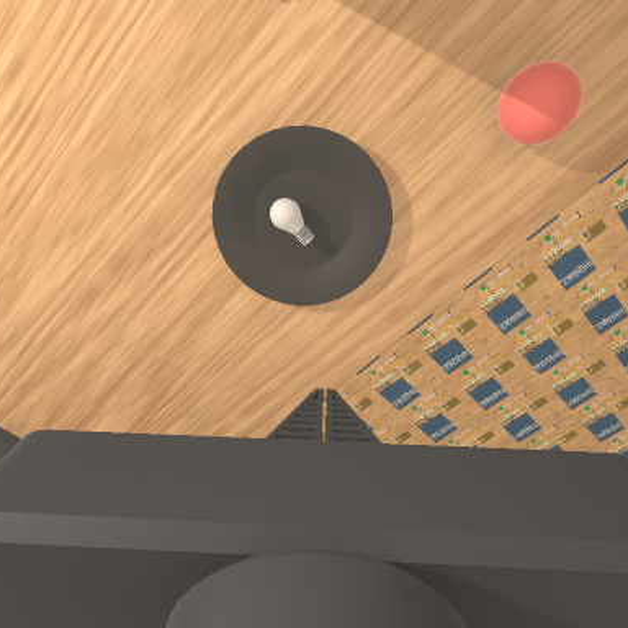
In the end effector's own frame, reaching the bulb takes a move of 4.0 cm to the left, 1.1 cm up and 27.6 cm forward.
To point right at the ball, I need to shift 17.2 cm to the right and 11.3 cm up.
To point right at the point at 185,64, I need to shift 13.6 cm to the left and 14.8 cm up.
I can touch the point at 223,221 with my fingertips by moving 11.3 cm to the left, 0.6 cm up and 29.2 cm forward.
For the TCP to aim directly at the point at 270,203, the required in-plane correction is 6.4 cm to the left and 2.2 cm up.
The up/down offset of the plate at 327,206 from the tool axis, in the gripper's own frame, is 1.9 cm up.
Along where the gripper points, the separation between its tips and the ball is 25.4 cm.
Measured along the approach axis, the fingertips are short of the plate by 30.8 cm.
